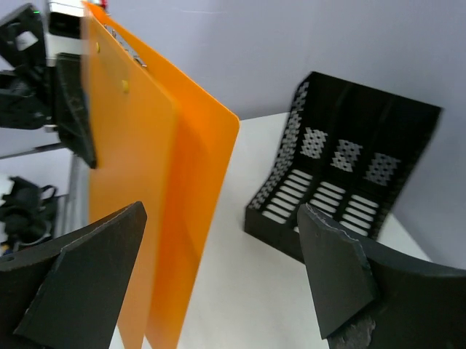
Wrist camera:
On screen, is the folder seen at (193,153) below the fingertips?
no
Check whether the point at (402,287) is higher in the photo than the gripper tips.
no
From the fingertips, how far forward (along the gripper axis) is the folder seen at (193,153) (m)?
0.032
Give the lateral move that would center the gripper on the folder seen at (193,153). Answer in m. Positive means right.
-0.017
